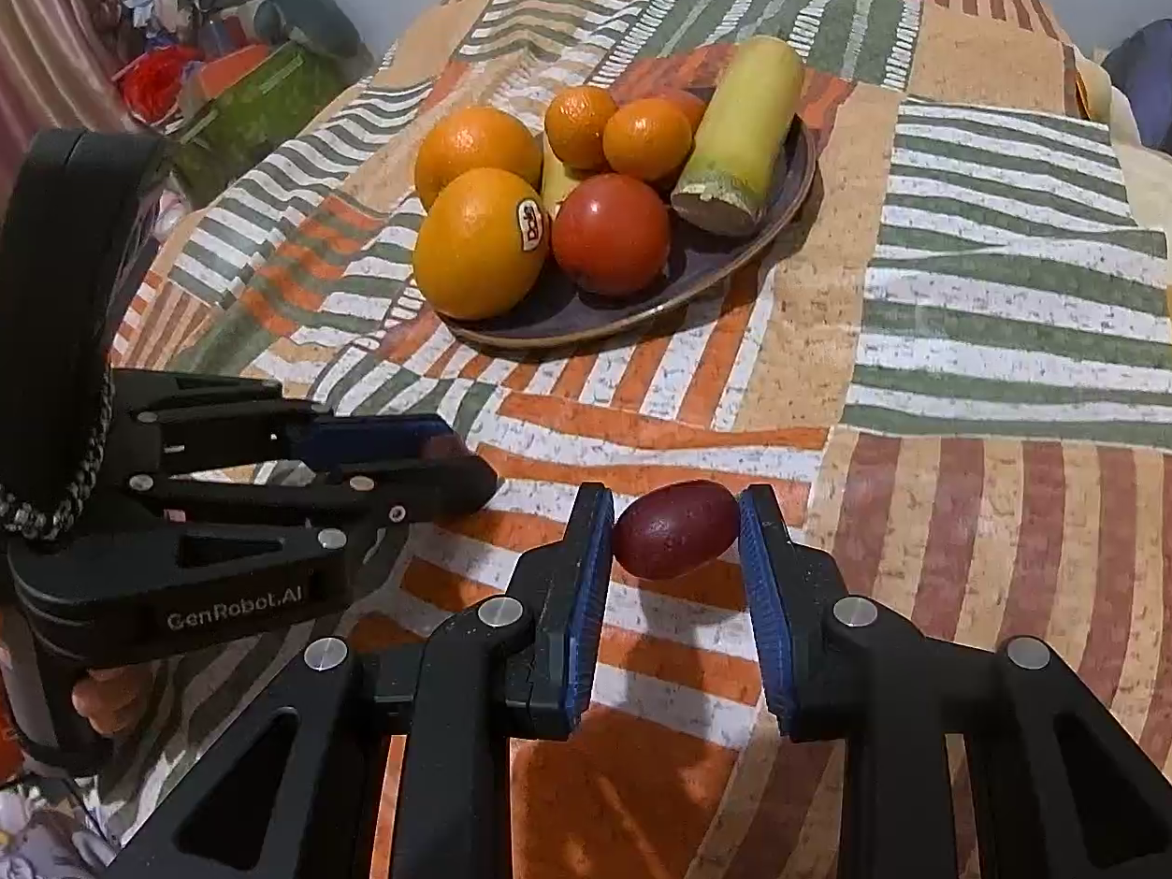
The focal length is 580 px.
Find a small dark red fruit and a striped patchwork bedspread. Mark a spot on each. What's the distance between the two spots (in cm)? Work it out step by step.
Small dark red fruit: pixel (678, 526), depth ≈ 11.3 cm
Striped patchwork bedspread: pixel (1001, 374), depth ≈ 17.1 cm
Gap across the image ≈ 11.3 cm
Depth gap = 17.1 - 11.3 = 5.8 cm
Straight-line distance = √(gap across the image² + depth gap²) = √(11.3² + 5.8²) = 12.7 cm
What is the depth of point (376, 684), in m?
0.064
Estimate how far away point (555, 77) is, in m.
0.372
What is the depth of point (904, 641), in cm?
7.0
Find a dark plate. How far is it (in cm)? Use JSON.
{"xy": [554, 315], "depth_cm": 23.0}
